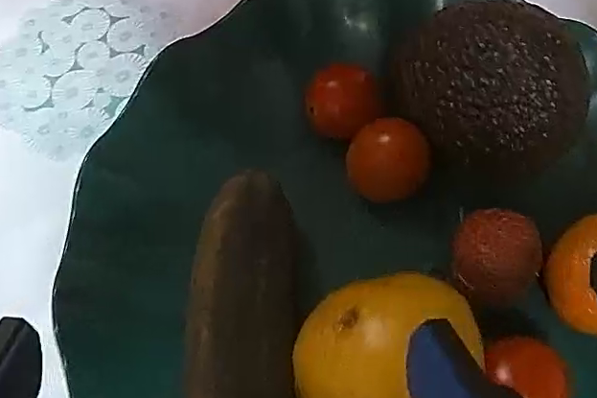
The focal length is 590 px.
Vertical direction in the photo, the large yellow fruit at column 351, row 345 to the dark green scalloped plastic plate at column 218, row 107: up.
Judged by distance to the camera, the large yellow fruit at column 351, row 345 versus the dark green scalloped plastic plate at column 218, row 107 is closer.
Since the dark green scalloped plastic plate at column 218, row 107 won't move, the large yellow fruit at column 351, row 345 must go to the left in the image to meet it.
